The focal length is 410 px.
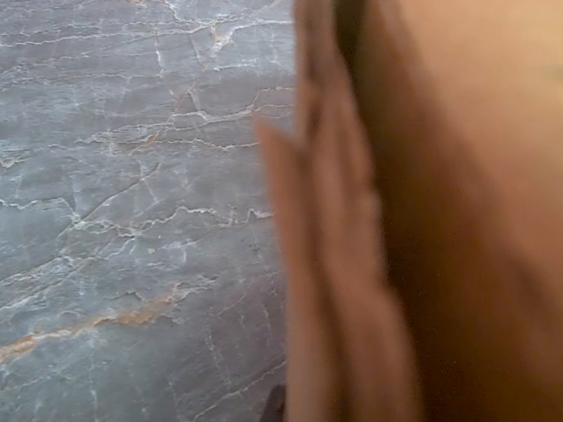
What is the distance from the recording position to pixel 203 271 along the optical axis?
0.620ft

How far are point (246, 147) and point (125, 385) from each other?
0.383ft

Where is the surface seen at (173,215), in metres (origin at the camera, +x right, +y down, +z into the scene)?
(-0.052, 0.001, 0.202)

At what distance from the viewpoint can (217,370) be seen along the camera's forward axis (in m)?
0.17

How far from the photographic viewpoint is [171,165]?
0.708ft

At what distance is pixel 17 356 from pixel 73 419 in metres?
0.04

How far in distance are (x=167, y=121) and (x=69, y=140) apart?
0.169ft

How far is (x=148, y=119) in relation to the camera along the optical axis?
0.754ft

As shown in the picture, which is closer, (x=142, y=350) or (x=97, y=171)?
(x=142, y=350)

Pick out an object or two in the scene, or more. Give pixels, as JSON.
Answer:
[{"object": "folded cardboard wall", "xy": [333, 252]}]

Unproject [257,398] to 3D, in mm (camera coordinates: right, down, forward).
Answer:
(-9, 67, 165)

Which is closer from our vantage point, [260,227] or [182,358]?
[182,358]

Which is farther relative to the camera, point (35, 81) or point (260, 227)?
point (35, 81)

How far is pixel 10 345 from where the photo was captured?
0.576ft

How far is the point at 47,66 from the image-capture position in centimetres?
24.9

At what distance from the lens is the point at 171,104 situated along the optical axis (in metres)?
0.23

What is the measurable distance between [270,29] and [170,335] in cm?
18.9

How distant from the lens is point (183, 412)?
0.536ft
